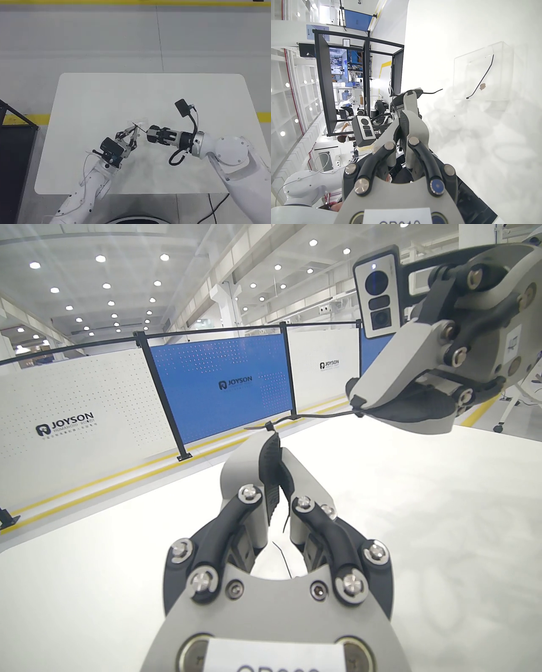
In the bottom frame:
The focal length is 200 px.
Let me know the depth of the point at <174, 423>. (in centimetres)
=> 190.1 cm
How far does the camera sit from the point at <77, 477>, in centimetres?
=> 166.3 cm
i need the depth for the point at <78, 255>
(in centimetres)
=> 305.7 cm
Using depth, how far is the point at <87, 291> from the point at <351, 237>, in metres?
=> 5.710 m
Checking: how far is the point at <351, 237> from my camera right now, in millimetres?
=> 3942 mm
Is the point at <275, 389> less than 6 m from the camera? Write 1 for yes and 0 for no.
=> 1
